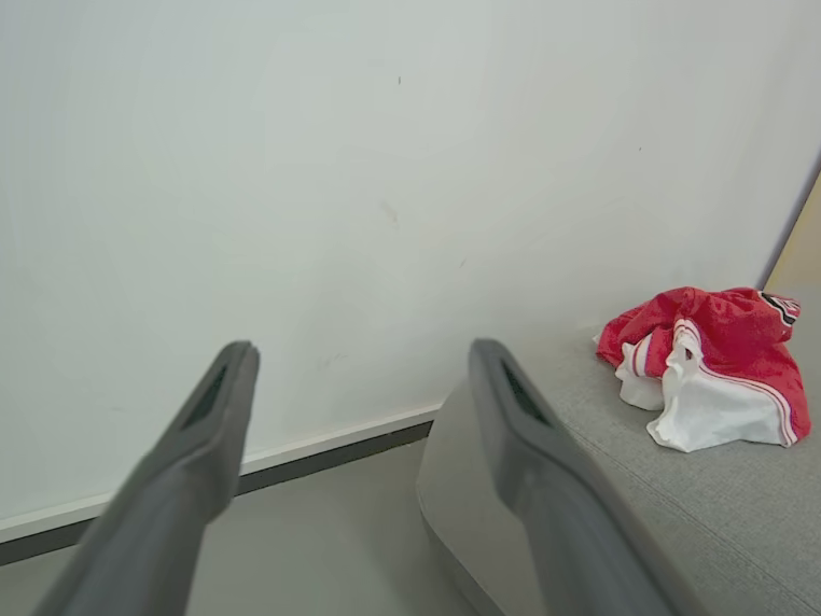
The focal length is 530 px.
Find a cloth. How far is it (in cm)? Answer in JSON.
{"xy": [697, 354], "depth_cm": 46.5}
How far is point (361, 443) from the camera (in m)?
0.886
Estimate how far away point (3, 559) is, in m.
0.626
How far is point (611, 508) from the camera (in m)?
0.068
